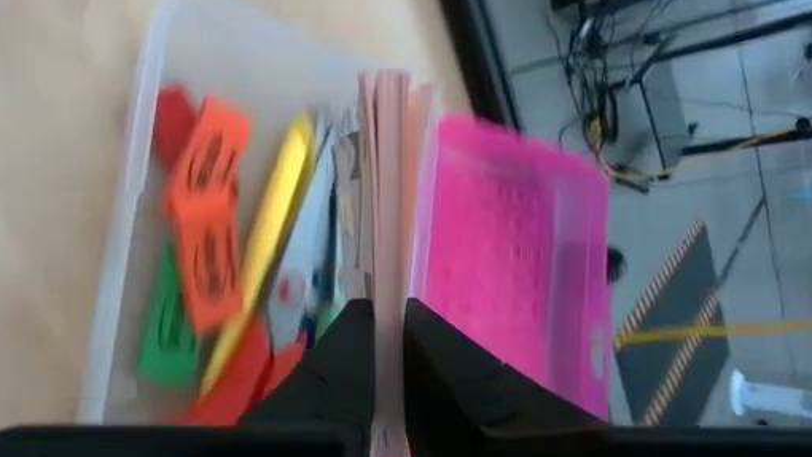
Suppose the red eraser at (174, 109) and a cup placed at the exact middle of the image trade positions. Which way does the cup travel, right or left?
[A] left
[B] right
[A] left

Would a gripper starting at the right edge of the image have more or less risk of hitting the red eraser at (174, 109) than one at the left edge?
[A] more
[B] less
[B] less

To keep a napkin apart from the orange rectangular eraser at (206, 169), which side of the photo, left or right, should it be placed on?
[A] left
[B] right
[B] right

